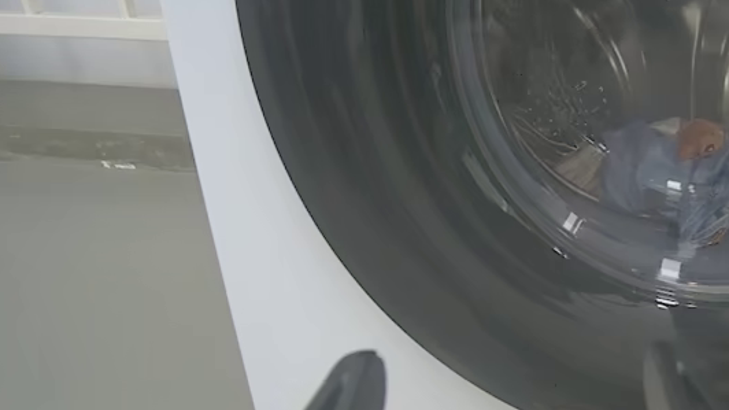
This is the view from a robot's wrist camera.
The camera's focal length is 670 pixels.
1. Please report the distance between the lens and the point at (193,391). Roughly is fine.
Looks like 84 cm.
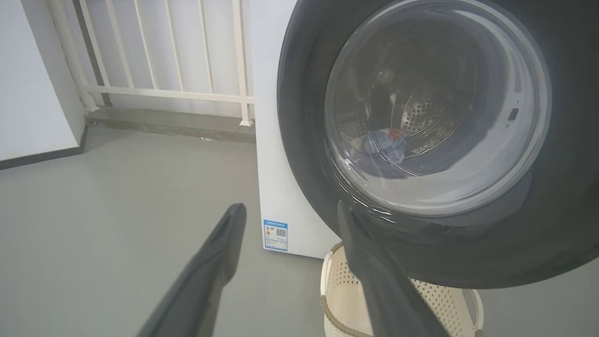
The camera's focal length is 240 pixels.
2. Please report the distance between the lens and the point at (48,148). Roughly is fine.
Looks like 125 cm.
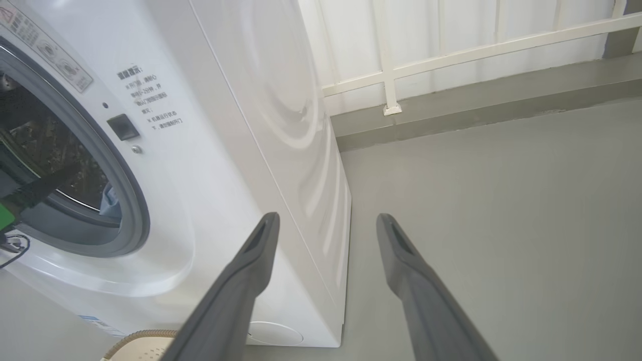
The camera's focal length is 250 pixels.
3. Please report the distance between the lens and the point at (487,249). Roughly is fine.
Looks like 53 cm.
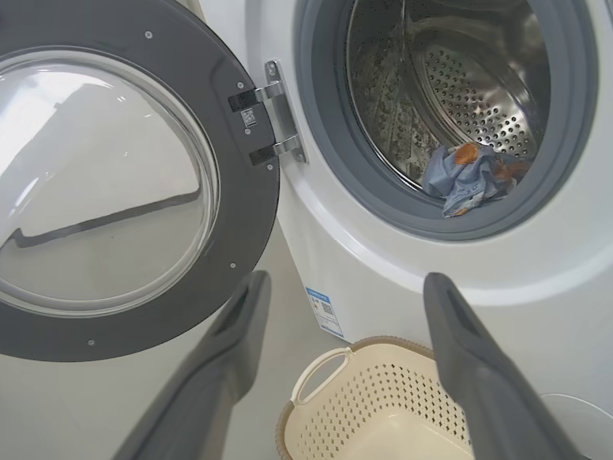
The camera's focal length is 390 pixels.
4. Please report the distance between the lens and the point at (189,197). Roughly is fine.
Looks like 51 cm.
